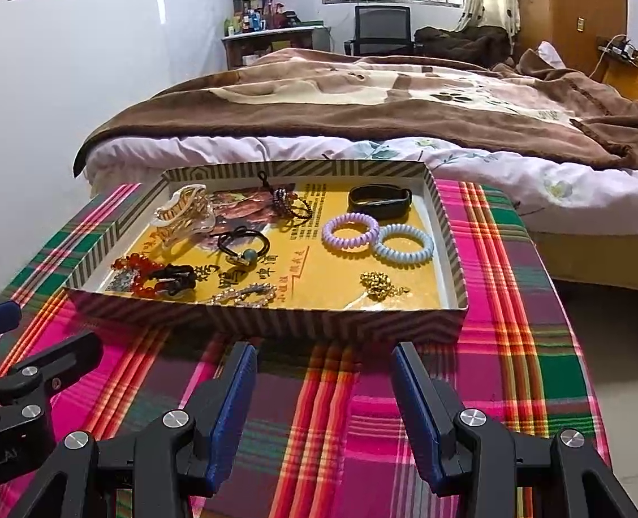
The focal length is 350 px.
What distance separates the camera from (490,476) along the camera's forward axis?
0.06 meters

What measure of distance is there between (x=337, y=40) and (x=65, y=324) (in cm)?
285.4

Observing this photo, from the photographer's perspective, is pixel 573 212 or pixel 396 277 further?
pixel 573 212

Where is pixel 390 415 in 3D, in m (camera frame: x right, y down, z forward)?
(0.042, 0.092, 0.187)

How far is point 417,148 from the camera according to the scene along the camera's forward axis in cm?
61.8

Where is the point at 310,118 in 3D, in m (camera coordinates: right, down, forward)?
(-0.021, -0.332, 0.777)

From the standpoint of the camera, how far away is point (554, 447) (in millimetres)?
62

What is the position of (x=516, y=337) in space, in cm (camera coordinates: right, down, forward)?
(14.3, 5.7, 21.9)

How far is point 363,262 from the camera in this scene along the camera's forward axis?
292 millimetres

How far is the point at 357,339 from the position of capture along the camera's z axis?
8.96 inches

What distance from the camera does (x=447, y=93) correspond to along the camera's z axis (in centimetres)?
102.9

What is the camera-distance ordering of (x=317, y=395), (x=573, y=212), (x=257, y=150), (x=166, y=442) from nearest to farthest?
(x=166, y=442) < (x=317, y=395) < (x=573, y=212) < (x=257, y=150)

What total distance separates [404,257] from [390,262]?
0.044 ft

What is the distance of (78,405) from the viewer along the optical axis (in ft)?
0.63

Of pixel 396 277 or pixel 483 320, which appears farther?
pixel 396 277

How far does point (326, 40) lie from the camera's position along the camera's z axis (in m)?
2.33

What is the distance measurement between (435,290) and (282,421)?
0.15 meters

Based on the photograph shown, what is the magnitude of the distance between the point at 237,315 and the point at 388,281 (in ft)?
0.40

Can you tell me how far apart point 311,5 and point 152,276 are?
113.45 inches

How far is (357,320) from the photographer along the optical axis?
8.42 inches

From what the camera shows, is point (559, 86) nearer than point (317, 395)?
No

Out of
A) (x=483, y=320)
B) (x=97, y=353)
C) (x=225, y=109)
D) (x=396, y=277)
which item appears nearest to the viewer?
(x=97, y=353)

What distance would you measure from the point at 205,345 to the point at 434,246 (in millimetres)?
215
